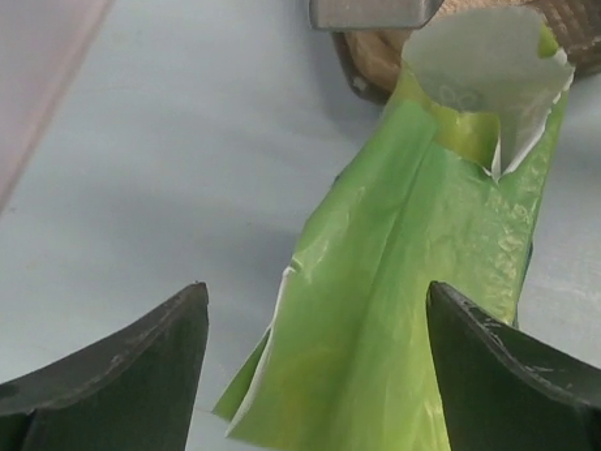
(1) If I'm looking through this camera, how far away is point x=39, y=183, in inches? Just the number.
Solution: 19.6
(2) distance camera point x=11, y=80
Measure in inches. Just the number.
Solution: 18.6
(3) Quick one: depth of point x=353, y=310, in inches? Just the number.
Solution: 6.7
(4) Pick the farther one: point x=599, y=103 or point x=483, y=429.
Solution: point x=599, y=103
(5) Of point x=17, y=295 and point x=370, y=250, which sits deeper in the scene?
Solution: point x=17, y=295
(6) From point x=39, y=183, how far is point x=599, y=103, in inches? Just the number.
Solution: 20.4
